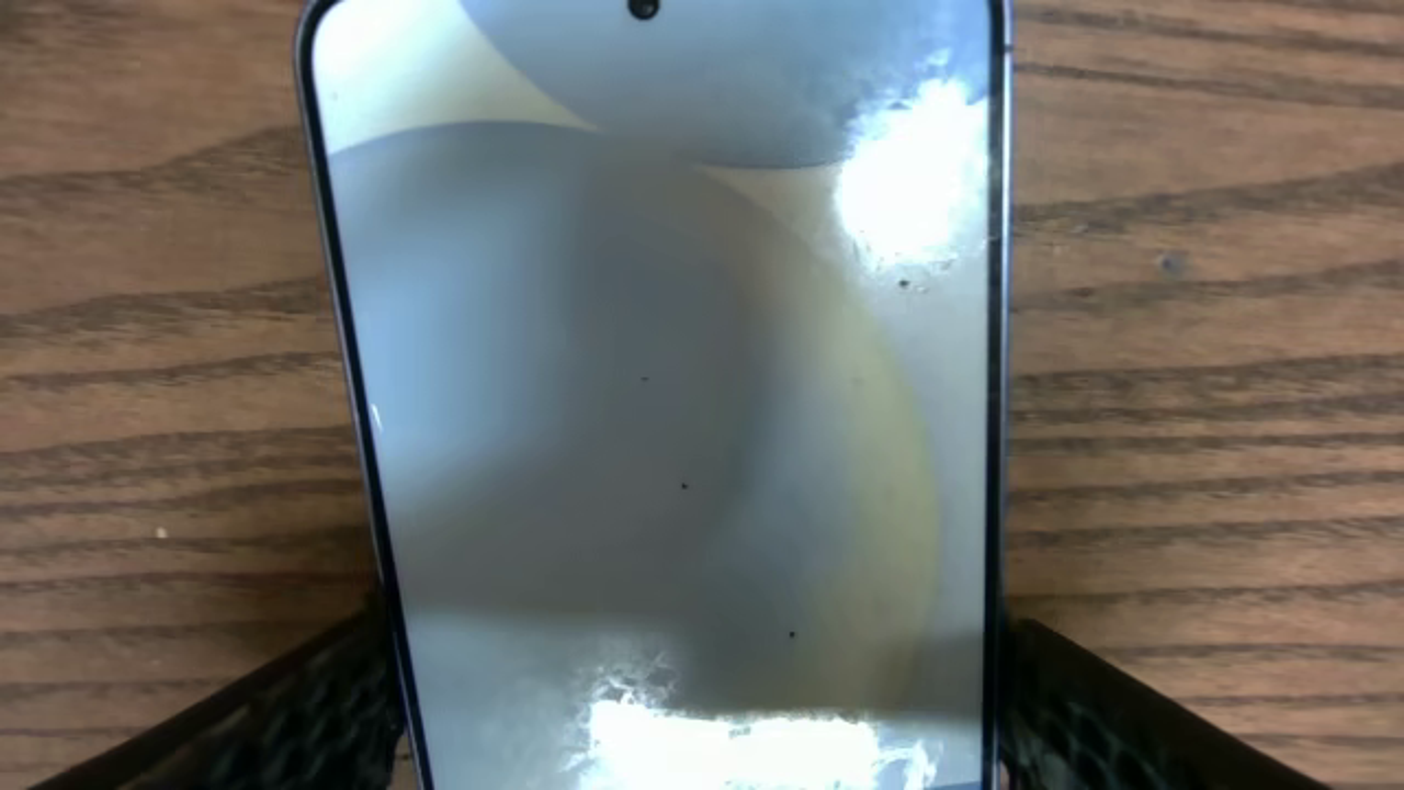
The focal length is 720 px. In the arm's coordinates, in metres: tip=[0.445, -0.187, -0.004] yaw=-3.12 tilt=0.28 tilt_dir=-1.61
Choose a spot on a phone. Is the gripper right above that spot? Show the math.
Phone: pixel (661, 194)
Where the gripper would land: (697, 648)
Error right in the image ≈ -0.004 m
Error up in the image ≈ 0.057 m
Image right, in the arm's axes = (cos(yaw), sin(yaw)) = (cos(-3.12), sin(-3.12)) = (-1.000, -0.022)
Image up, in the arm's axes = (-sin(yaw), cos(yaw)) = (0.022, -1.000)
Move = error right × image right + error up × image up = -0.004 × (-1.000, -0.022) + 0.057 × (0.022, -1.000) = (0.005, -0.057) m
New position = tip + move = (0.445, -0.187) + (0.005, -0.057) = (0.450, -0.244) m
Distance to move = √(0.005² + (-0.057)²) = 0.057 m
Lined up (within 0.02 m)? 0.057 ≥ 0.02, so no
